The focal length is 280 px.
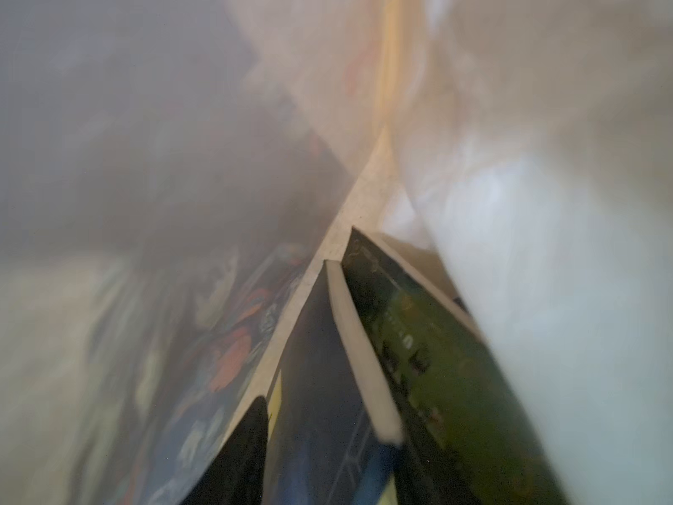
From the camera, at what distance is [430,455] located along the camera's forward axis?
0.070m

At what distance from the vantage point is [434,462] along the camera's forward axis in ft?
0.224

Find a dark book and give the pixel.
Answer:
[311, 371]

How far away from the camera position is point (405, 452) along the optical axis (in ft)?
0.235

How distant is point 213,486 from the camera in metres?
0.060
